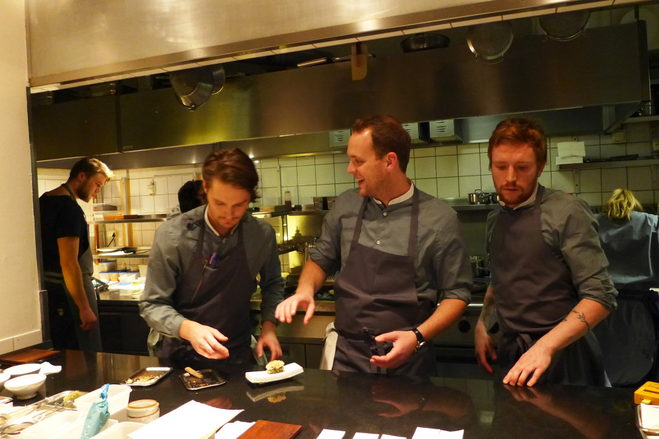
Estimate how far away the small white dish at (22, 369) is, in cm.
183.5
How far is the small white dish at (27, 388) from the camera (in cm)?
164.7
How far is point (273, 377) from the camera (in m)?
1.684
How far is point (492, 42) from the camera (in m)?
2.193
